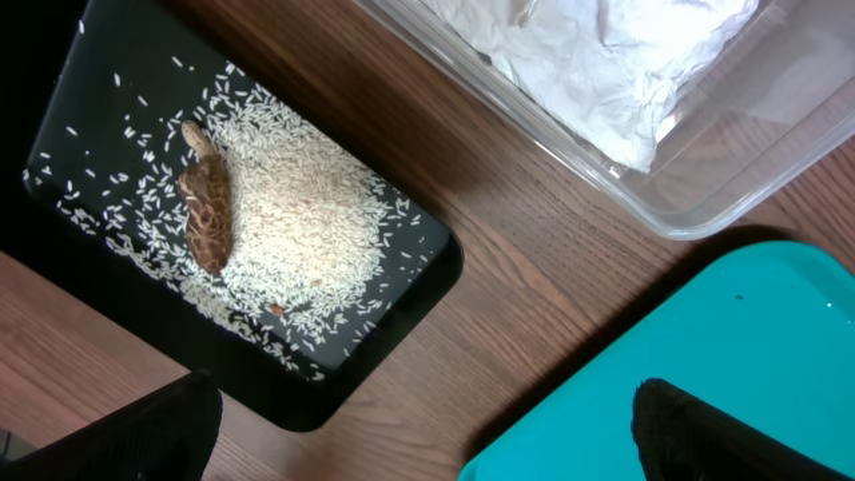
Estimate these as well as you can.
sideways and up-down gripper shift to the black tray @ (128, 42) = left: 17.2 centimeters and up: 6.7 centimeters
distance, fingertips to the teal tray @ (746, 340) = 27.7 centimeters
the black tray @ (128, 42) z-depth = 24.6 centimeters
